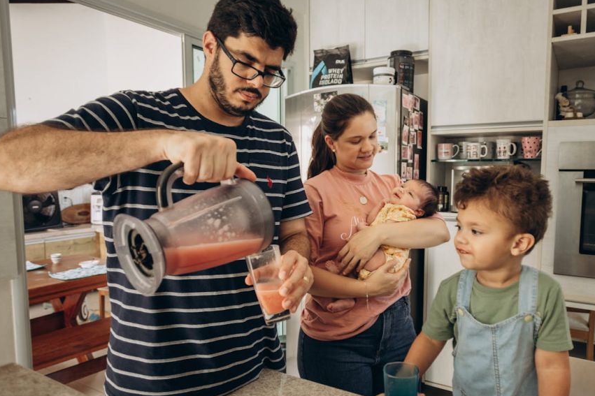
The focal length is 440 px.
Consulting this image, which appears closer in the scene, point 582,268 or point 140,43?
point 582,268

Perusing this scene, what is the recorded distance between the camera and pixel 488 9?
8.48ft

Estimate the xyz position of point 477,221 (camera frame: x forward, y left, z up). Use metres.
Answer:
(1.15, -0.48, -0.06)

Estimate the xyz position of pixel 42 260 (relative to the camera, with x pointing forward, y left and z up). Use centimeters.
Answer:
(430, 246, -60)

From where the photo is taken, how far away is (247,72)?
109 cm

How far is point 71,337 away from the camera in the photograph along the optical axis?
9.80ft

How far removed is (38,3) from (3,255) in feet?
14.3

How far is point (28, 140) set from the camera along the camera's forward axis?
825 mm

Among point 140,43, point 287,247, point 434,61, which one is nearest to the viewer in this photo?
point 287,247

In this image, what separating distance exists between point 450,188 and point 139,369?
8.52 ft

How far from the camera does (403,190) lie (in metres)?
1.82

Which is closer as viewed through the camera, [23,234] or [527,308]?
[527,308]

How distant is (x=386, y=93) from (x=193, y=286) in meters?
1.99

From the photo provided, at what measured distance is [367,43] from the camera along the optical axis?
10.1 feet

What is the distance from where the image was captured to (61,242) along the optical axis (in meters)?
4.88

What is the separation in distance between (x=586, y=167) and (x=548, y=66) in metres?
0.61

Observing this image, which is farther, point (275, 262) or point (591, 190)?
point (591, 190)

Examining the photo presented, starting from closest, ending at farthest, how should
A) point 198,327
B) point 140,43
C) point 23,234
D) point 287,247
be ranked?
point 198,327 → point 287,247 → point 23,234 → point 140,43

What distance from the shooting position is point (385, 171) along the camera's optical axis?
268 cm

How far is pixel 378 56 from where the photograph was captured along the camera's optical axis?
3.04m

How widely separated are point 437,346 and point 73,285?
292 cm

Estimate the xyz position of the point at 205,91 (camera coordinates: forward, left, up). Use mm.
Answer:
(1168, 242, 282)

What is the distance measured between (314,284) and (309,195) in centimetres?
32
